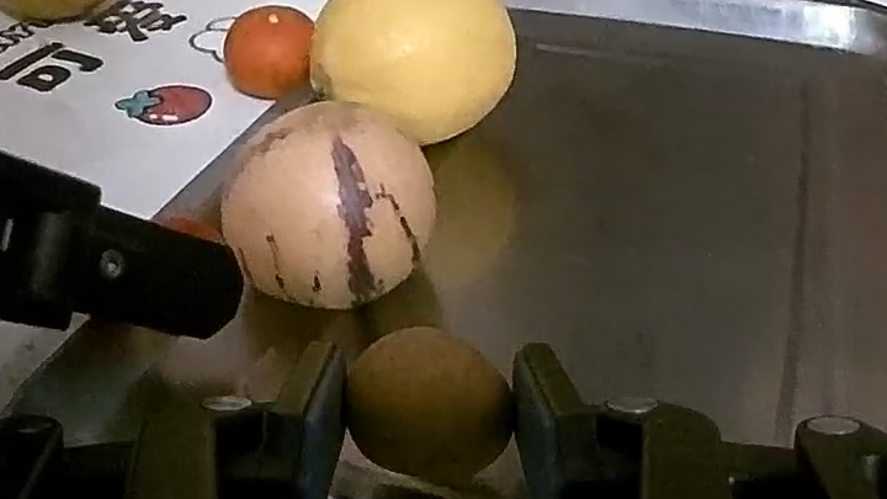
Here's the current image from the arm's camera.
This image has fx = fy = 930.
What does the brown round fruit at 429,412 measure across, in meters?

roughly 0.026 m

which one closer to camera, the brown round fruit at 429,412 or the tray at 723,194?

It looks like the brown round fruit is nearer.

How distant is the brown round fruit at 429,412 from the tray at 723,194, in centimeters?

Straight line: 14.4 cm.

